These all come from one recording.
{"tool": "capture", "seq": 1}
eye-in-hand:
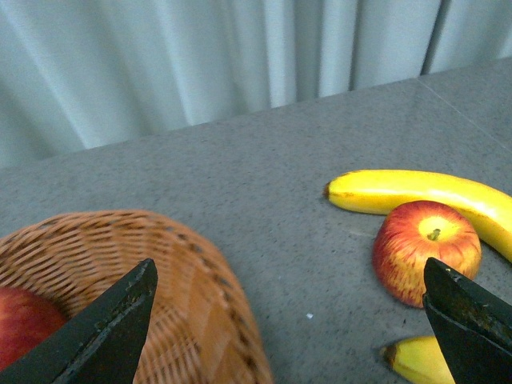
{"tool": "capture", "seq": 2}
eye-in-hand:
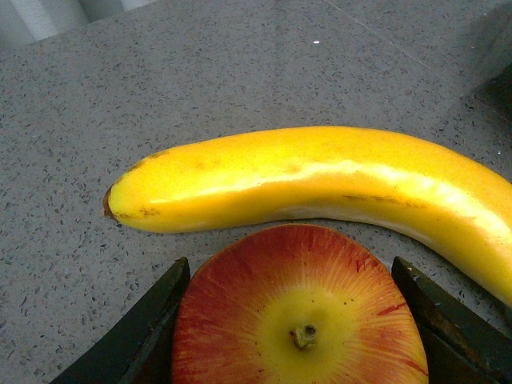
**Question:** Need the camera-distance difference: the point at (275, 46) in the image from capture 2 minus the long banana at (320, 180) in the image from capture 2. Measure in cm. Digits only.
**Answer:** 10.6

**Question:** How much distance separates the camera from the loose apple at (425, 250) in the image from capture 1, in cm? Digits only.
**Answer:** 20.6

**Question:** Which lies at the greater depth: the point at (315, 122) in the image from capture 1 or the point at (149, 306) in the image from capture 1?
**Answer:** point at (315, 122) in the image from capture 1

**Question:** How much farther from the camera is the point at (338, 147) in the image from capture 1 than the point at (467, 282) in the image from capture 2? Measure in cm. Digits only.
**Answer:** 24.5

